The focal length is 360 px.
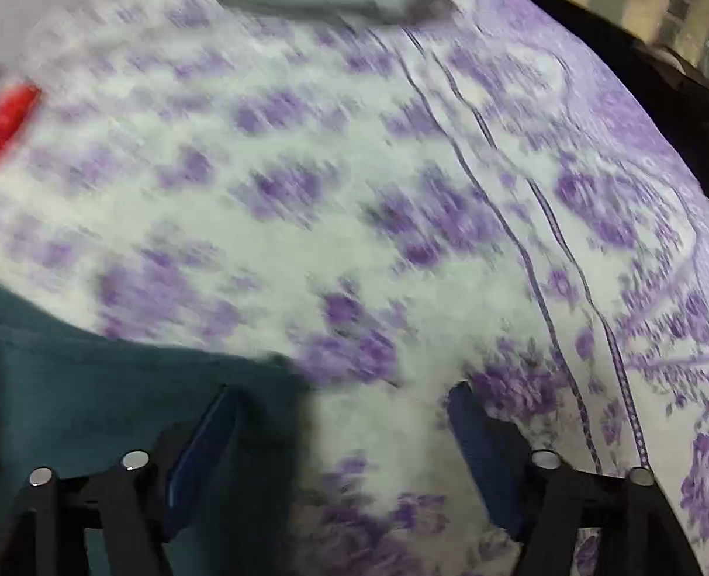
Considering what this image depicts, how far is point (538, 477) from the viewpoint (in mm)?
66

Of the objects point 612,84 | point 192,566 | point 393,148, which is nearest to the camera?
point 192,566

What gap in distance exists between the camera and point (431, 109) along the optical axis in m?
0.242

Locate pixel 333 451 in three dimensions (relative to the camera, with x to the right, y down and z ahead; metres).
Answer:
(-0.008, 0.064, 0.132)

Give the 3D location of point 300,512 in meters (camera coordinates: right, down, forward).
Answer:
(-0.020, 0.086, 0.119)

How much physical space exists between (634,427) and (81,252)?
1.083 feet

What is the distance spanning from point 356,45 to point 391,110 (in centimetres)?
13.1

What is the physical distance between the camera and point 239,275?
0.173 metres

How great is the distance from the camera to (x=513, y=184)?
0.201 m

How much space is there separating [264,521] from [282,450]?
1.18 inches

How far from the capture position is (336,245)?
0.180m

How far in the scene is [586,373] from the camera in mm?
142

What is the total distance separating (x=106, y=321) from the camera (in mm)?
160

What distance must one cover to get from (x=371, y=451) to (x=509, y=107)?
0.885 feet

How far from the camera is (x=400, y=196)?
0.197m

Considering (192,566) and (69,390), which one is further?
(69,390)

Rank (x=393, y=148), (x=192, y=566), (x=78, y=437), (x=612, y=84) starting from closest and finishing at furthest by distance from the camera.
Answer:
(x=192, y=566), (x=78, y=437), (x=393, y=148), (x=612, y=84)

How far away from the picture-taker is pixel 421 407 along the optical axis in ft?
0.463

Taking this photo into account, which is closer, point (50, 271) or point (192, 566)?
point (192, 566)

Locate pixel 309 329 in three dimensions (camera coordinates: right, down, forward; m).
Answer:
(-0.020, 0.018, 0.158)

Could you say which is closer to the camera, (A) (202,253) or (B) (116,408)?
(B) (116,408)

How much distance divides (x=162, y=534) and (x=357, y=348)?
11.2cm

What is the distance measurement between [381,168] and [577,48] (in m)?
0.303
